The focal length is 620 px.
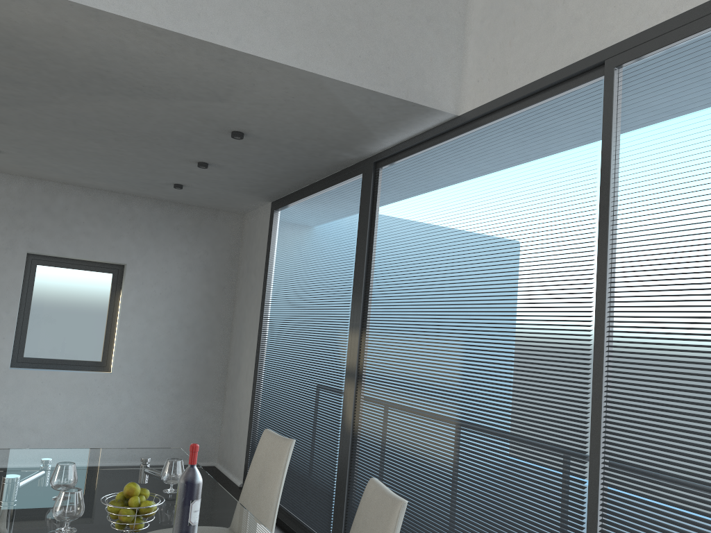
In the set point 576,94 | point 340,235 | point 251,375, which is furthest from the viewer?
point 251,375

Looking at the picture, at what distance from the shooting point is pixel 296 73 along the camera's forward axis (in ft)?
9.84

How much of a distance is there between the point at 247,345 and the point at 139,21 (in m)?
3.94

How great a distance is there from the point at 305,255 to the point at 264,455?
238 cm

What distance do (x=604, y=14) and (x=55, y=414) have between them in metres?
5.64

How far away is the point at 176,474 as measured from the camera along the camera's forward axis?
2592 millimetres

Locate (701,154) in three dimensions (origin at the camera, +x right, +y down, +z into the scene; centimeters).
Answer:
(116, -38, 207)

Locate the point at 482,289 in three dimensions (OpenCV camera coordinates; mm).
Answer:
(625, 115, 3039)

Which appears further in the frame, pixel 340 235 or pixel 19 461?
pixel 340 235

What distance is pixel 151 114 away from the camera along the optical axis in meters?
3.76

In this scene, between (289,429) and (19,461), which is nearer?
(19,461)

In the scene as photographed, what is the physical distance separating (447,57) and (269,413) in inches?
132

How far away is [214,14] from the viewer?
2.76 meters

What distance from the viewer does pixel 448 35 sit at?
3.37 meters

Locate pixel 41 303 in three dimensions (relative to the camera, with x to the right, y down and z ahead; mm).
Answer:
(-3076, 364, 6028)

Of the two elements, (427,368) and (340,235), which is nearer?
(427,368)

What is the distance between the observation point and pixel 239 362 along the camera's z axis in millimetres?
6250

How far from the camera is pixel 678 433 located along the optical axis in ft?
6.62

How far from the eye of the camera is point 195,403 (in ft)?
21.1

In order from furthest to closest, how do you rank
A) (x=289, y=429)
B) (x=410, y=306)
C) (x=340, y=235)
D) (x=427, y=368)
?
(x=289, y=429) → (x=340, y=235) → (x=410, y=306) → (x=427, y=368)

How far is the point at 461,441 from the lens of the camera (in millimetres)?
2983

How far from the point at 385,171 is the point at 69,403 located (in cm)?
396

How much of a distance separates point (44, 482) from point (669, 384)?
247 centimetres
